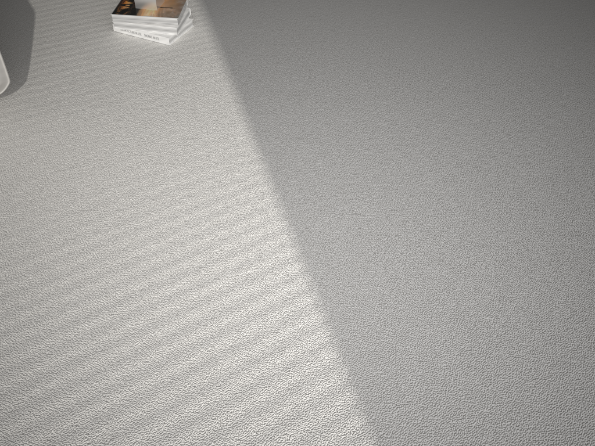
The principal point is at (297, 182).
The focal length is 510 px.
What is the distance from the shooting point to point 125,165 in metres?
1.52

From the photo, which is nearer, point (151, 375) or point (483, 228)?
point (151, 375)

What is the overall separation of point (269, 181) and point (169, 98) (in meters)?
0.54

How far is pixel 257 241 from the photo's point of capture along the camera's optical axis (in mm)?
1329

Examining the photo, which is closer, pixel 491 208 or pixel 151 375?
pixel 151 375

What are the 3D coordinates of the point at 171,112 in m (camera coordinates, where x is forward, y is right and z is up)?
(1.72, -0.42, 0.23)

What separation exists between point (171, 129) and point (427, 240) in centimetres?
87

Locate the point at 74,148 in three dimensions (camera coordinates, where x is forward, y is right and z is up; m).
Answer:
(1.56, -0.68, 0.10)

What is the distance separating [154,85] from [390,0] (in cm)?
126

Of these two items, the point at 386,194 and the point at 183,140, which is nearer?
the point at 386,194

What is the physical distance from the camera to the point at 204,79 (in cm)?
188

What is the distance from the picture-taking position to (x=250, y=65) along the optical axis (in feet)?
6.47

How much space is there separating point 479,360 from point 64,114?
143 cm

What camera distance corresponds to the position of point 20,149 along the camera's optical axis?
155 centimetres

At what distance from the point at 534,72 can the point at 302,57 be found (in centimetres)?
92

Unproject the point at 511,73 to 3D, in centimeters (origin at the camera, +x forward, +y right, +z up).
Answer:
(202, 84, 43)

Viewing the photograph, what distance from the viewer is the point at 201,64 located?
1959mm

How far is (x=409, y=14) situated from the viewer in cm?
237

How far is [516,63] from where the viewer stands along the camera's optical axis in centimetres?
208

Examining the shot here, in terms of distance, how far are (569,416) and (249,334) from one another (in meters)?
0.67

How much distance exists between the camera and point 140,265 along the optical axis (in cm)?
126

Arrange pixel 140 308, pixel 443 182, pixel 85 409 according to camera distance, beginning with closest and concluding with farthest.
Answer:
1. pixel 85 409
2. pixel 140 308
3. pixel 443 182

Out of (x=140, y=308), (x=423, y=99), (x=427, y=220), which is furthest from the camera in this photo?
(x=423, y=99)
